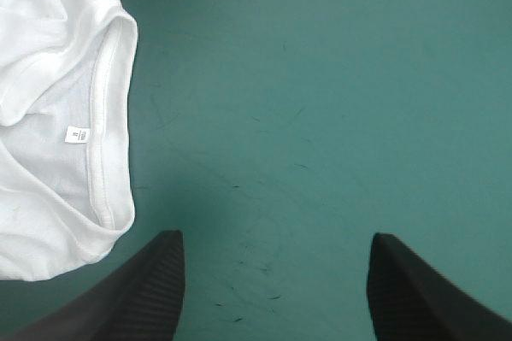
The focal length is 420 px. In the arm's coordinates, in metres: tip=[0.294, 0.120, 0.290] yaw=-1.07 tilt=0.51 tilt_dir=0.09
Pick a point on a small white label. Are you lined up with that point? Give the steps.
Small white label: pixel (77, 136)
Spot straight below the gripper: (213, 220)
Error right in the picture ~ -0.099 m
Error up in the picture ~ 0.059 m
Picture right, in the arm's axes = (cos(yaw), sin(yaw)) = (cos(-1.07), sin(-1.07)) = (0.480, -0.877)
Picture up, in the arm's axes = (-sin(yaw), cos(yaw)) = (0.877, 0.480)
Move = error right * picture right + error up * picture up = -0.099 * (0.480, -0.877) + 0.059 * (0.877, 0.480) = (0.004, 0.115) m
New position = tip + move = (0.294, 0.120) + (0.004, 0.115) = (0.298, 0.235) m
Distance to move = sqrt(0.004**2 + 0.115**2) = 0.115 m
Lined up (within 0.02 m)? 0.115 >= 0.02, so no
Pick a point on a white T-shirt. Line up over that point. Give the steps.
White T-shirt: pixel (69, 34)
Spot straight below the gripper: (213, 220)
Error right in the picture ~ -0.107 m
Error up in the picture ~ 0.130 m
Picture right, in the arm's axes = (cos(yaw), sin(yaw)) = (cos(-1.07), sin(-1.07)) = (0.480, -0.877)
Picture up, in the arm's axes = (-sin(yaw), cos(yaw)) = (0.877, 0.480)
Move = error right * picture right + error up * picture up = -0.107 * (0.480, -0.877) + 0.130 * (0.877, 0.480) = (0.063, 0.156) m
New position = tip + move = (0.294, 0.120) + (0.063, 0.156) = (0.357, 0.276) m
Distance to move = sqrt(0.063**2 + 0.156**2) = 0.168 m
Lined up before the move (within 0.02 m)? 0.168 >= 0.02, so no
